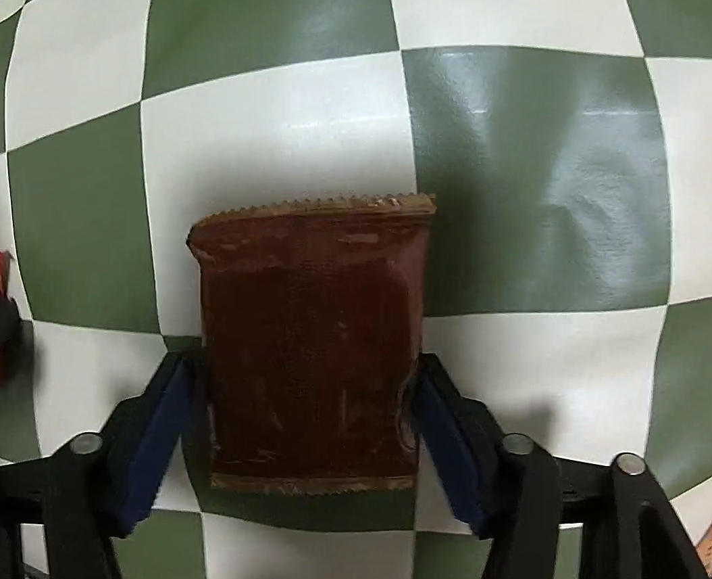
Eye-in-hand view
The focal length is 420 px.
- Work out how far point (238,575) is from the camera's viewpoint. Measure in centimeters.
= 13.7
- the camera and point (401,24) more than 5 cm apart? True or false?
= True.
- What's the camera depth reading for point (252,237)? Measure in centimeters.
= 10.0
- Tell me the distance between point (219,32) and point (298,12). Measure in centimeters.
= 2.6
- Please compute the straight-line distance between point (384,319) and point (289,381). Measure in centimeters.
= 2.9
